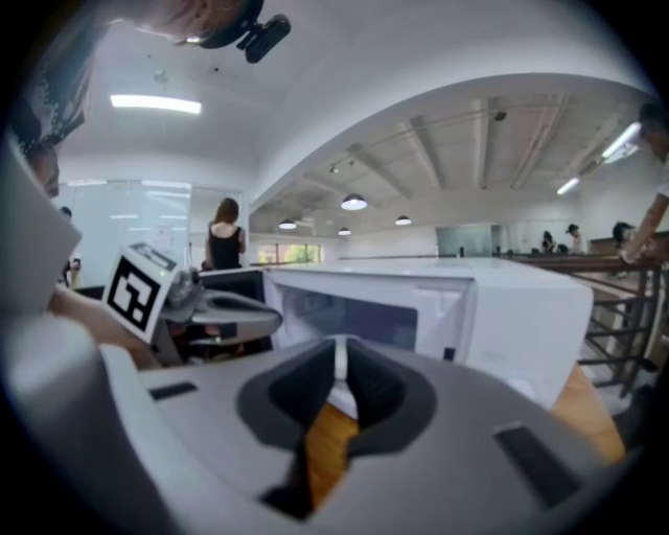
camera depth of the microwave @ <418, 304> (m) = 0.13
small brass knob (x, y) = Not visible.
